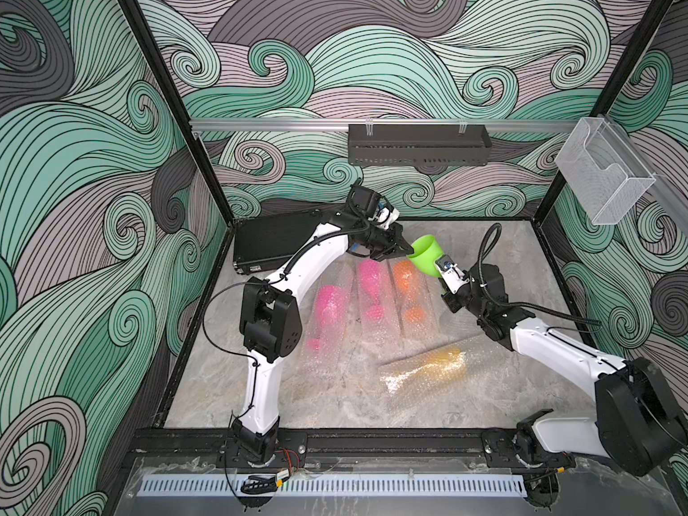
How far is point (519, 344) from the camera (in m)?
0.598
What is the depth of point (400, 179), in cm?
113.3
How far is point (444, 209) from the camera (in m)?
1.255
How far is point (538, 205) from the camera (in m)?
1.232
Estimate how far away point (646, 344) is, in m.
0.804
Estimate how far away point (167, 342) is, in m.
0.906
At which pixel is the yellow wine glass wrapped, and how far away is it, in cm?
(450, 363), 79.4 cm
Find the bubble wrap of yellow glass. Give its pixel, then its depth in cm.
(475, 370), 80.3 cm
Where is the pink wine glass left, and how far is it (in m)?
(331, 299), 0.915 m
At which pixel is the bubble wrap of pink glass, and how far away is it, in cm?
(327, 344), 84.5 cm
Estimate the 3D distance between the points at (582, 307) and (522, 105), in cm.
65.3
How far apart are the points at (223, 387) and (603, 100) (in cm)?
129.0
